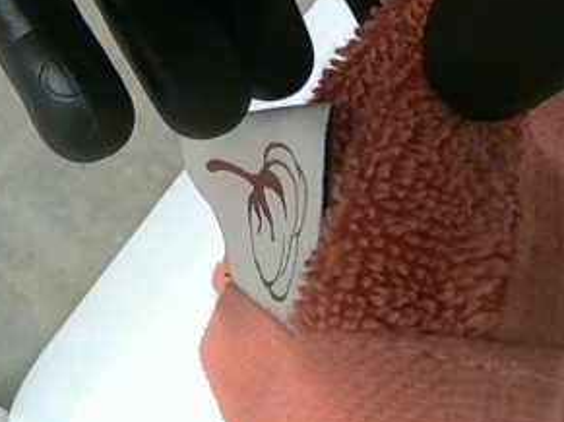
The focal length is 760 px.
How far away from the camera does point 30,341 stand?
2.129 ft

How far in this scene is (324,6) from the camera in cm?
60.2

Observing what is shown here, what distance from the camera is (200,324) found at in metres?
0.428

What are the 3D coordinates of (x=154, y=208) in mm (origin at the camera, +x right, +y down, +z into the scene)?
(-108, -3, 645)

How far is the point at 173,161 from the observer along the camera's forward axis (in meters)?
0.639

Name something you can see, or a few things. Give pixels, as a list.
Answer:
- white label [270, 219]

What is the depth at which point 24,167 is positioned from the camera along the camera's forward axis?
1.988 feet

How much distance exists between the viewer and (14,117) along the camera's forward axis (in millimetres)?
593

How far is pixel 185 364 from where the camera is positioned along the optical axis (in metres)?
0.412

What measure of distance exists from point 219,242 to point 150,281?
0.089m

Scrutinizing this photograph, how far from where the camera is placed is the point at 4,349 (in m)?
0.645

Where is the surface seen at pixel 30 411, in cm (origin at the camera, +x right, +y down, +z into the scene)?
(-19.0, 15.0, 58.8)
